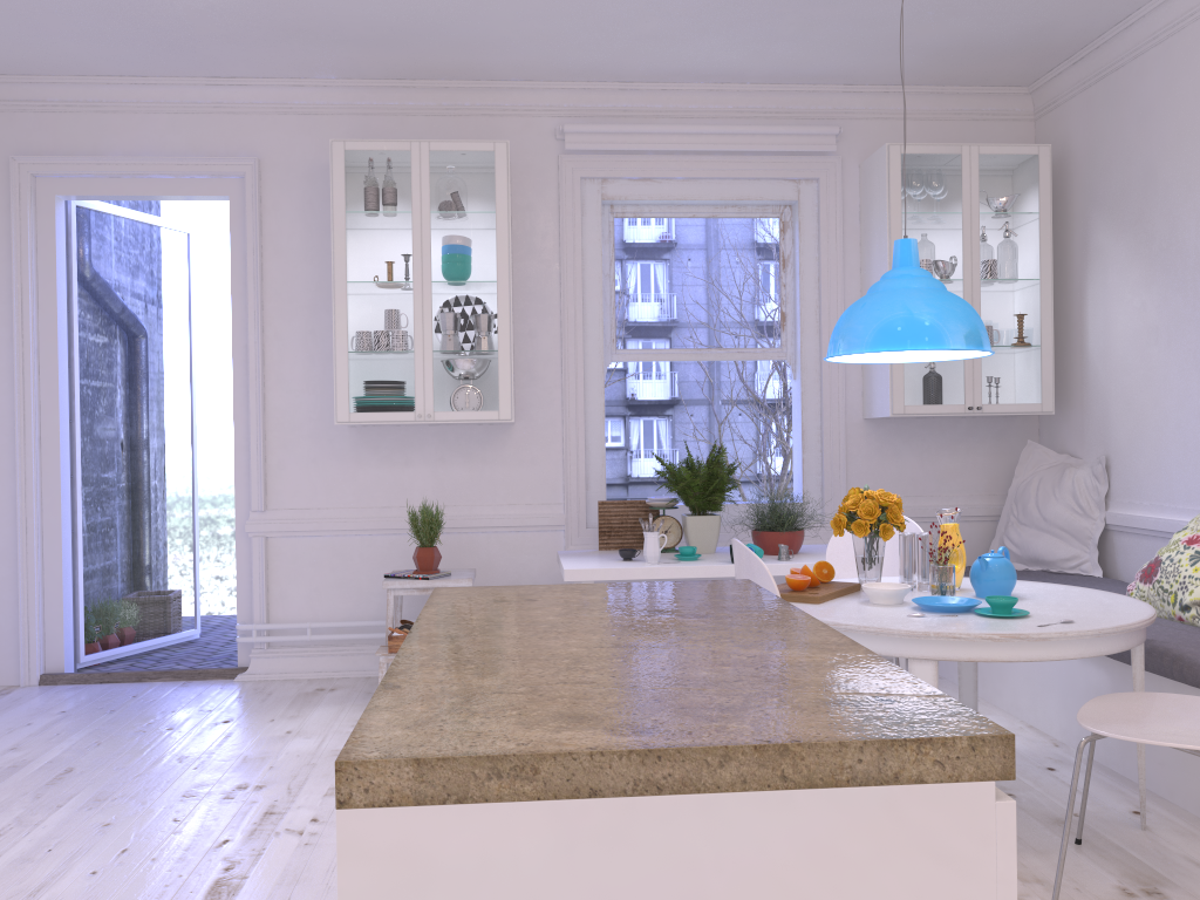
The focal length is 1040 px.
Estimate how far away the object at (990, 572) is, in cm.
326.9
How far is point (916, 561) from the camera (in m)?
3.40
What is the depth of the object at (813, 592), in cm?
337.6
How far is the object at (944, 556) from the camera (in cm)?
322.8
